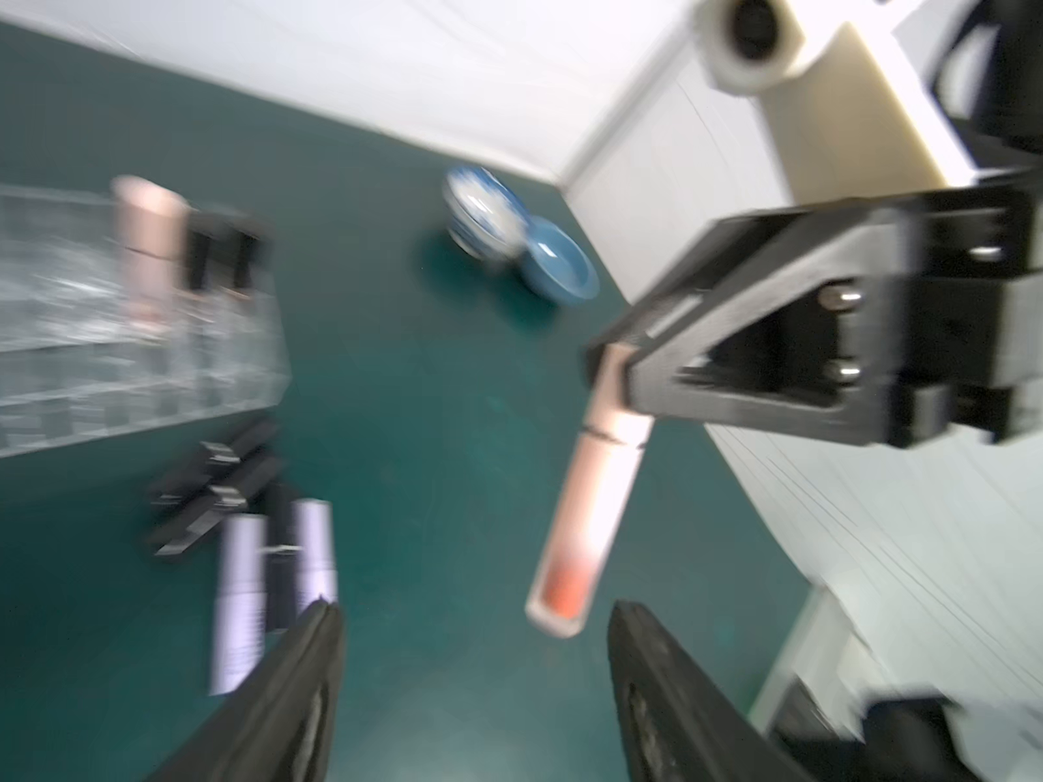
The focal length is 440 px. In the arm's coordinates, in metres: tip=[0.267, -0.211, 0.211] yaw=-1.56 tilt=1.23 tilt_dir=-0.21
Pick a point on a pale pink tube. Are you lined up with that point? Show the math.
Pale pink tube: at (608, 454)
Going straight down, the gripper lands at: (277, 710)
Gap right in the image ≈ 0.041 m
Gap up in the image ≈ 0.047 m
Image right, in the arm's axes = (cos(yaw), sin(yaw)) = (cos(-1.56), sin(-1.56)) = (0.011, -1.000)
Image up, in the arm's axes = (-sin(yaw), cos(yaw)) = (1.000, 0.011)
Move = gap right × image right + gap up × image up = 0.041 × (0.011, -1.000) + 0.047 × (1.000, 0.011) = (0.047, -0.040) m
Goal = tip + move = (0.267, -0.211) + (0.047, -0.040) = (0.314, -0.251) m
Distance to move = √(0.047² + (-0.040)²) = 0.062 m
Lined up (within 0.02 m)? 0.062 ≥ 0.02, so no
